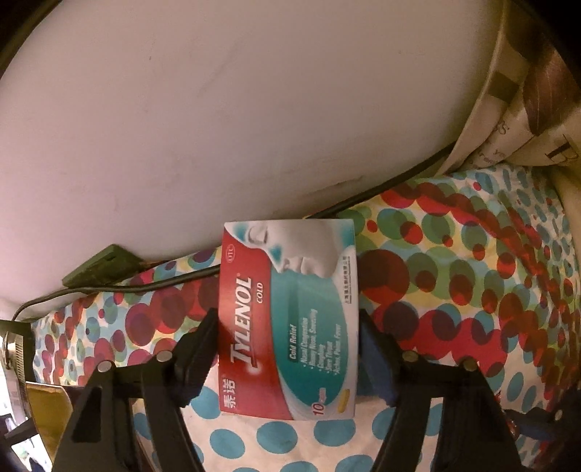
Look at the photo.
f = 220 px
The scene depth at the point at [369, 186] is 15.0 centimeters.
The range from the camera to the point at [144, 141] is 7.9 centimeters.
The point at [456, 316] lies at roughly 10.8 centimeters from the camera.
From the lens, the point at [436, 156] is about 12.3 centimeters away.
In terms of distance to the camera, between the point at [318, 207] and the point at [234, 76] the larger belongs to the point at [318, 207].
From where the picture was taken, the point at [155, 279] is about 14.6 centimeters away.
